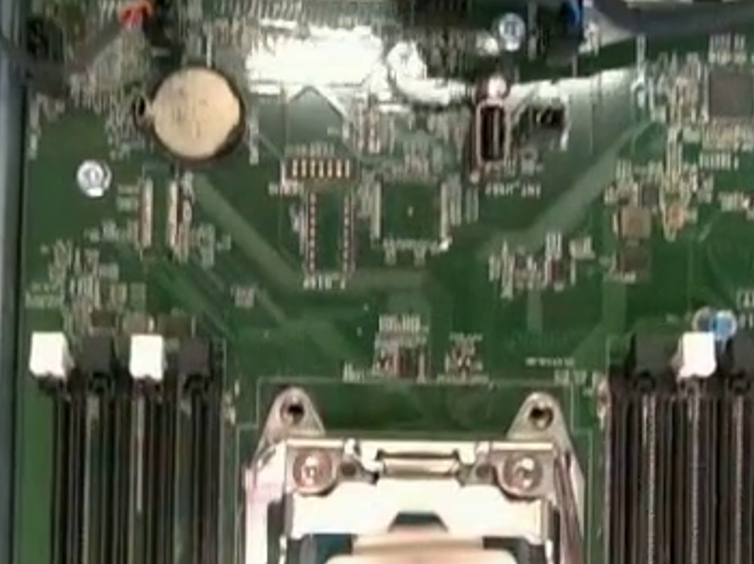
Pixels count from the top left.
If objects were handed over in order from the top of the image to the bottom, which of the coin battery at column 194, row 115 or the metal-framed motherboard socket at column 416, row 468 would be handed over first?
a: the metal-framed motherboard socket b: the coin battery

b

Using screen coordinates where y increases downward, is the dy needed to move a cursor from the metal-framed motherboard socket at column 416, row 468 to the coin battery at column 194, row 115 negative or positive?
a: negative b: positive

a

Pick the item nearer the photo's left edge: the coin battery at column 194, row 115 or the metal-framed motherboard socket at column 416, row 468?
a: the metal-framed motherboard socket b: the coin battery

b

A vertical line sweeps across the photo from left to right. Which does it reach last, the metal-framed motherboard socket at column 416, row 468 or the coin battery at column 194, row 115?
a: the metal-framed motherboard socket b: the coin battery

a

